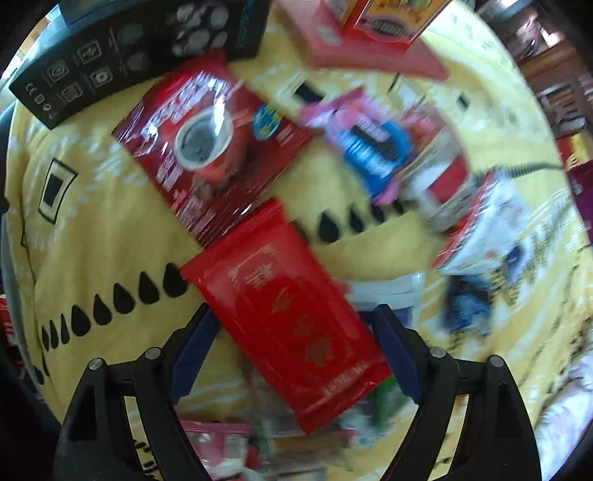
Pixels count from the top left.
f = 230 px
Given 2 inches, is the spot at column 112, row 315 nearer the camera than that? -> No.
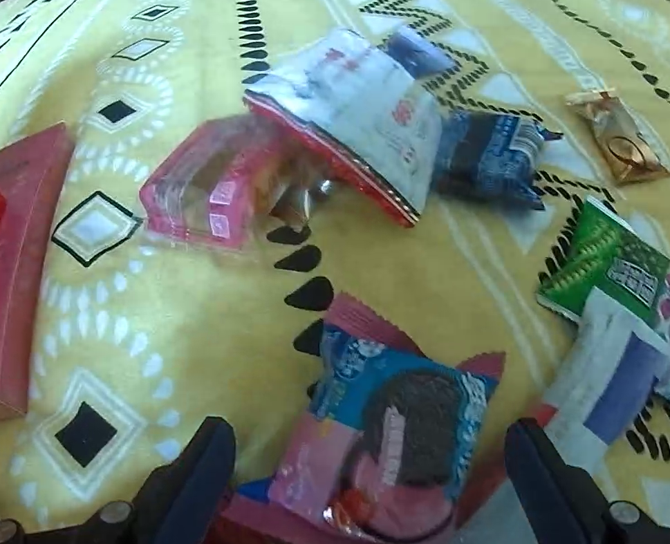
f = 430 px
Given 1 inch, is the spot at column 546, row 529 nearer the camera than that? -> No.
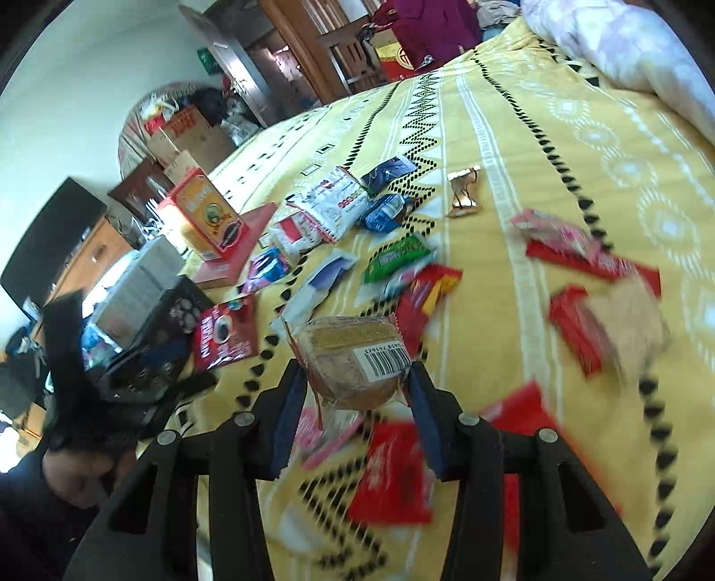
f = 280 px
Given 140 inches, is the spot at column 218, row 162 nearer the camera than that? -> Yes.
